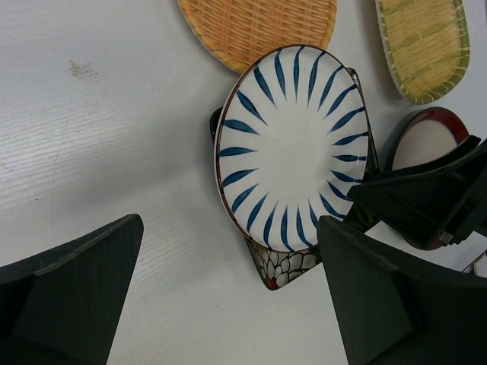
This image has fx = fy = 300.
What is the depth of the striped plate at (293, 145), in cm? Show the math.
Real size ≈ 19.6 cm
Edges: (277, 250), (306, 46)
Size in the image = √((306 - 277)² + (250 - 46)²) = 206 px
Depth = focal length · real size / size in the image = 300 · 19.6 / 206 = 28.5 cm
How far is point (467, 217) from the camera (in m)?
0.232
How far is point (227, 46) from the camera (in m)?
0.263
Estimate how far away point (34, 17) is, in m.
0.214
